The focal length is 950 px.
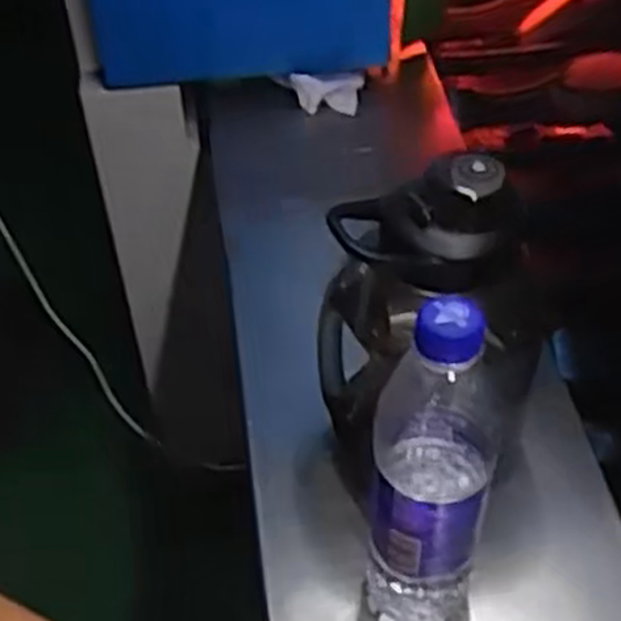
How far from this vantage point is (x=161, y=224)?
1.161 metres

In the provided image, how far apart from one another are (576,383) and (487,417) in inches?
11.89

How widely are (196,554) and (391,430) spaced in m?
0.693

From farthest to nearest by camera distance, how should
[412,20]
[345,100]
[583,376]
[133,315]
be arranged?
1. [133,315]
2. [412,20]
3. [345,100]
4. [583,376]

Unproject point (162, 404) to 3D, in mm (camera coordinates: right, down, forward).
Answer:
(-215, 138, 1383)

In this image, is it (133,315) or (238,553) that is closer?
(238,553)

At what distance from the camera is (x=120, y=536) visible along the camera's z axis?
3.636 ft

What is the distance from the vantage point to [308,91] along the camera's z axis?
0.994 meters

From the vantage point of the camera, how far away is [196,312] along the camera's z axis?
1262mm

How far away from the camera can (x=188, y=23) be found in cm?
120.2

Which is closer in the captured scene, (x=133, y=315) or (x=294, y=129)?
(x=294, y=129)

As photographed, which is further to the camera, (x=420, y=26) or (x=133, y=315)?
(x=133, y=315)

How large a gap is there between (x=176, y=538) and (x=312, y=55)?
1.995 feet

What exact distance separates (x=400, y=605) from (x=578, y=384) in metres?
0.310

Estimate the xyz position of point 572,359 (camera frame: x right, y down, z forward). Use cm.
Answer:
(22.4, 4.3, 80.8)

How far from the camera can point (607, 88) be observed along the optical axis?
1.051m

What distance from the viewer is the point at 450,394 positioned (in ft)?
1.627

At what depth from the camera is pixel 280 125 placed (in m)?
1.005

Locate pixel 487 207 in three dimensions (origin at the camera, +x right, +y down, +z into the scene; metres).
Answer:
(0.094, -0.054, 0.513)

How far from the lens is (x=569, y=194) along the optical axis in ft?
2.933

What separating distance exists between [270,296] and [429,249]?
1.413 feet

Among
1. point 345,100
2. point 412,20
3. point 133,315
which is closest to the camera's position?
point 345,100

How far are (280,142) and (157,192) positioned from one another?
7.59 inches
